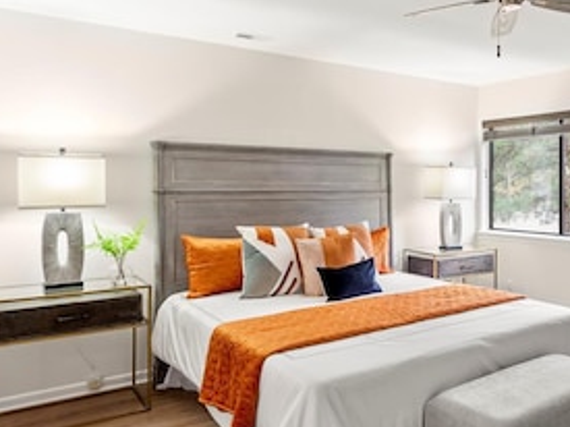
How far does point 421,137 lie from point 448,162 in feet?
1.42

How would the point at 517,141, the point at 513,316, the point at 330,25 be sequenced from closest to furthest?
the point at 513,316 → the point at 330,25 → the point at 517,141

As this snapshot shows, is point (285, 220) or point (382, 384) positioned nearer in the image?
point (382, 384)

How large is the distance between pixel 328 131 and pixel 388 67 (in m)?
0.83

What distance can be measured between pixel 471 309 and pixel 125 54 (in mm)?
2837

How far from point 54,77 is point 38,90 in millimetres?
125

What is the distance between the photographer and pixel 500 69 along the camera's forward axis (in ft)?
15.4

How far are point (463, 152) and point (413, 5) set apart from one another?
2.70m

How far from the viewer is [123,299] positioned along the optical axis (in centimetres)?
357

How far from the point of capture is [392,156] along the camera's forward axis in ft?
16.6

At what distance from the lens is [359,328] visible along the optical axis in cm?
276

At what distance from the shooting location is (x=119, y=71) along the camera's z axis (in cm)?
397

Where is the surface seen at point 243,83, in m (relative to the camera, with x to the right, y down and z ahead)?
(-0.28, -1.01, 4.38)

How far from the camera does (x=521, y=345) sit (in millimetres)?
2679

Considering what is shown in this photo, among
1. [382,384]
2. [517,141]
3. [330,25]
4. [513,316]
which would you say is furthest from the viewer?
[517,141]

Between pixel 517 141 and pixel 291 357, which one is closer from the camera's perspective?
pixel 291 357

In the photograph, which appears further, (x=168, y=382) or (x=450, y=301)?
(x=168, y=382)

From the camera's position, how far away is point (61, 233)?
3.64 meters

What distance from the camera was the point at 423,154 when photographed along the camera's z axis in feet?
17.3

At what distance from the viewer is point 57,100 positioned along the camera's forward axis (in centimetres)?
382

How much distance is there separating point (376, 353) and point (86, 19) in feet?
9.36

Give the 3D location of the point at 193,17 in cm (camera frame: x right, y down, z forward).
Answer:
(-54, -125, 364)

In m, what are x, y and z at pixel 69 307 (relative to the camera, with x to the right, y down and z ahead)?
(-1.16, 0.52, 3.46)
